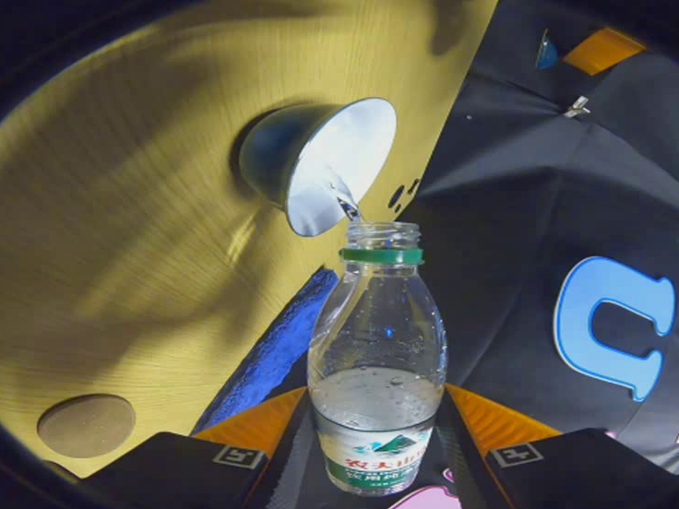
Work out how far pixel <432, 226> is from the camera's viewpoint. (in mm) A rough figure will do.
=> 553
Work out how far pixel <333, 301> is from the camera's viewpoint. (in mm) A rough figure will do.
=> 115
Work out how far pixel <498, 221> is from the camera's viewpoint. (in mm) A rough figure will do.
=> 490
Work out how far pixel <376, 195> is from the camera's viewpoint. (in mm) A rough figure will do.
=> 371
